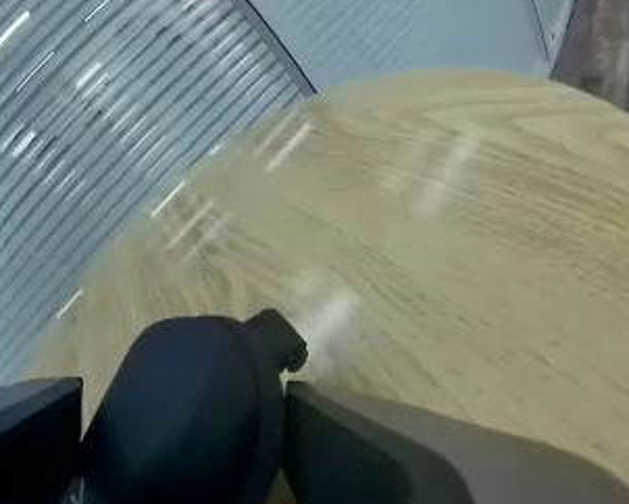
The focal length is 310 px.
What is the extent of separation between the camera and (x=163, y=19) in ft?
1.128

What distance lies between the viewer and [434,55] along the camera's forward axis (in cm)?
64.9

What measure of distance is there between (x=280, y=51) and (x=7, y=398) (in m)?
0.544

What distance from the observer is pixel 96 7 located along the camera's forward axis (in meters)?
0.285

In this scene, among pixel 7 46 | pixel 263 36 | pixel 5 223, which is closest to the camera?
pixel 7 46

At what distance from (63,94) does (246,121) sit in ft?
0.918

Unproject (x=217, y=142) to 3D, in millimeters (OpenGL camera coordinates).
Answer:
(-139, 169, -451)

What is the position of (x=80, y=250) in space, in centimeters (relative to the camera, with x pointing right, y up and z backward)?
(-34.4, -0.2, -38.2)

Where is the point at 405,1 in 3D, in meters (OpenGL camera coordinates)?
(0.223, 0.485, -0.567)

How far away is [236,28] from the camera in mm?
409

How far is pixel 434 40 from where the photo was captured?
63.9cm

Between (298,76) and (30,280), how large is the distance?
1.810ft

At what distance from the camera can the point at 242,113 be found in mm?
458

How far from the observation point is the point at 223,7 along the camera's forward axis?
387 mm

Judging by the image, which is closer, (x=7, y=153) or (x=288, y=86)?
(x=7, y=153)

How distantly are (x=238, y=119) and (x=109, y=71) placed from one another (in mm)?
208

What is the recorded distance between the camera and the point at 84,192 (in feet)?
1.180

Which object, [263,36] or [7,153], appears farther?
[263,36]

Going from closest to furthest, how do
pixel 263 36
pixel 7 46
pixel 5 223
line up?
pixel 7 46
pixel 5 223
pixel 263 36

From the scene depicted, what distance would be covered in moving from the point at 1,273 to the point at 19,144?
21.0 centimetres

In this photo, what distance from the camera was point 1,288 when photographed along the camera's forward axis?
0.319 m

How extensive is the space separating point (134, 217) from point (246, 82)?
0.276 metres

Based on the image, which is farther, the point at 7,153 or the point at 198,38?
the point at 198,38
